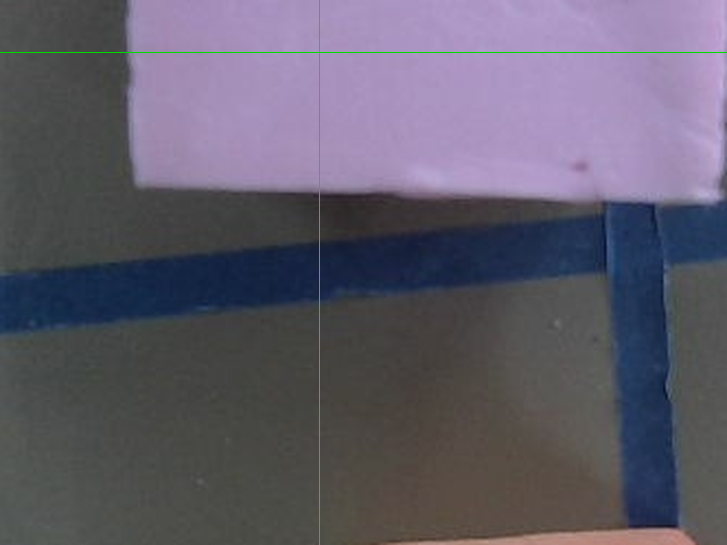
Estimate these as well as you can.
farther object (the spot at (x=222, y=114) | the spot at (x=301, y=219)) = spot at (x=301, y=219)
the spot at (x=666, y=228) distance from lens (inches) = 6.5
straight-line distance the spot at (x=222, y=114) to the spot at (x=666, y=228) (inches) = 3.5
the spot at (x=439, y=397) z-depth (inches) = 6.7
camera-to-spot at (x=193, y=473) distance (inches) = 6.7
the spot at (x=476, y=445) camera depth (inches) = 6.7
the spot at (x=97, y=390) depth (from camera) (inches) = 6.6
